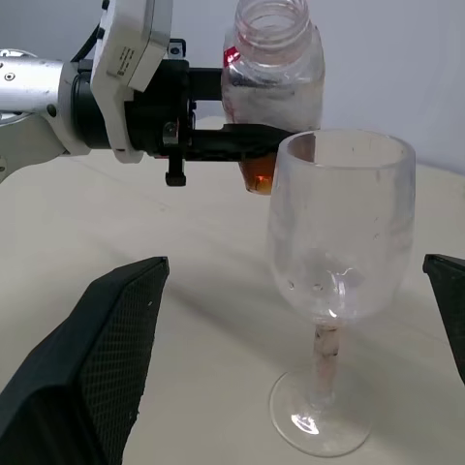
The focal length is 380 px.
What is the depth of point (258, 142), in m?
0.24
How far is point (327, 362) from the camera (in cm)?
24.1
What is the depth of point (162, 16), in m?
0.18
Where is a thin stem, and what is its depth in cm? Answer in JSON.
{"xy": [326, 334], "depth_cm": 22.7}
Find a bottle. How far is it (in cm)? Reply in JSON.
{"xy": [273, 57], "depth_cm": 21.6}
